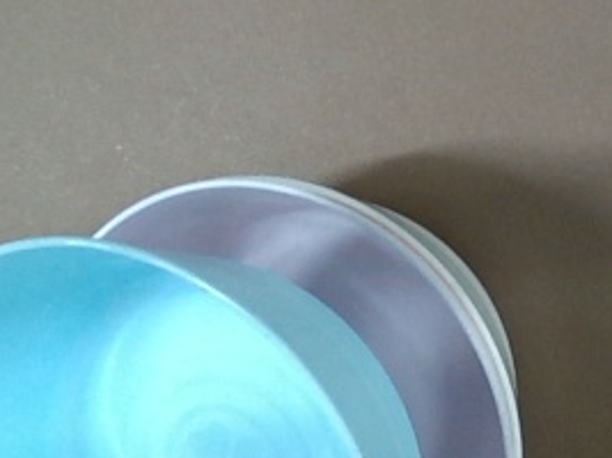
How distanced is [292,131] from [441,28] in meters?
0.049

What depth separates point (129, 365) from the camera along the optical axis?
20.0 centimetres

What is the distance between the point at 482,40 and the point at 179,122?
88mm

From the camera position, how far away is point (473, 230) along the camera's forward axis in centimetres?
22.3

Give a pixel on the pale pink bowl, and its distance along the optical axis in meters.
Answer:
[377,312], 0.215 meters

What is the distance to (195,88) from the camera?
0.251m

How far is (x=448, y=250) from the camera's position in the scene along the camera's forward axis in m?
0.223

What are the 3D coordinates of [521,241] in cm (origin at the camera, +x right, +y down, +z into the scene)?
(5.4, 0.3, 21.8)

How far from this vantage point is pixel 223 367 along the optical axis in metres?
0.195

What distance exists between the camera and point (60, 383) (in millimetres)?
199

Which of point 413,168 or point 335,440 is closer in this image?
point 335,440

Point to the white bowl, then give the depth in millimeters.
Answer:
[507,397], 191 millimeters

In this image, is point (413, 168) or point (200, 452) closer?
point (200, 452)

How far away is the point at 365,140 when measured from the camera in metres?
0.232

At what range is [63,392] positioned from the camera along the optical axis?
0.655 ft

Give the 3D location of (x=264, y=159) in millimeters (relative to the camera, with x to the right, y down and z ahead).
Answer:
(-10, -19, 245)

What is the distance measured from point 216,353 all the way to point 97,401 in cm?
2.9

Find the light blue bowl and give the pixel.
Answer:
(99, 449)

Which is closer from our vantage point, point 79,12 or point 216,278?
point 216,278

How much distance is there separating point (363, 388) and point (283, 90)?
10.5 cm
